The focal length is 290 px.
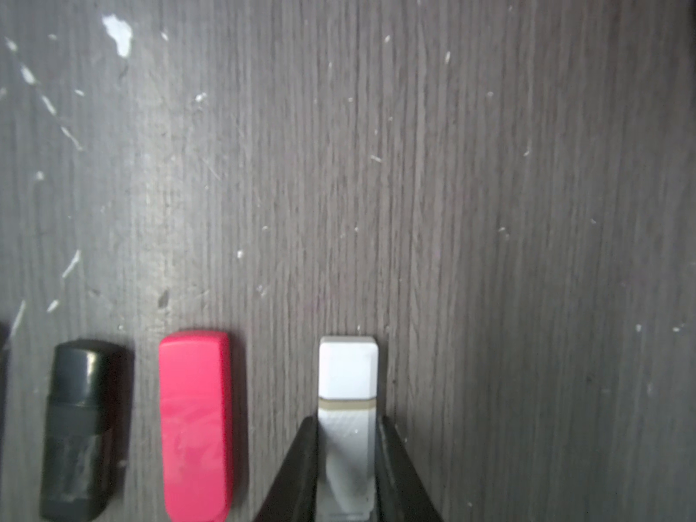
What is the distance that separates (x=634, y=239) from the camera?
9.9 cm

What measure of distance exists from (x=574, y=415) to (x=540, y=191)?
74 millimetres

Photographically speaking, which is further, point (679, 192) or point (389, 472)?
point (679, 192)

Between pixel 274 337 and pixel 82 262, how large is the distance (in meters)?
0.062

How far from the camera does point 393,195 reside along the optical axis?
0.308ft

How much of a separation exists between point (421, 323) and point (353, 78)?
0.076 meters

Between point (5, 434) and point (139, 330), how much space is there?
0.170 feet

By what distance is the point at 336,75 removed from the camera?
90 millimetres

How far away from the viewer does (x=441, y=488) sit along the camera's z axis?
0.099 m

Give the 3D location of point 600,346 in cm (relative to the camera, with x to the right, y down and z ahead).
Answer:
(8.8, 2.8, 10.1)

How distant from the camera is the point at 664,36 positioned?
9.5 cm

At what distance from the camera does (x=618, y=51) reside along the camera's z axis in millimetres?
94

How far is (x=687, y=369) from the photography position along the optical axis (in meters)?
0.103

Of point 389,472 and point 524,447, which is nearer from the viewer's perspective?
point 389,472

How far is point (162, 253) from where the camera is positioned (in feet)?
0.298

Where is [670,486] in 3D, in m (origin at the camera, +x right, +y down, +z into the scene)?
(0.119, 0.077, 0.105)
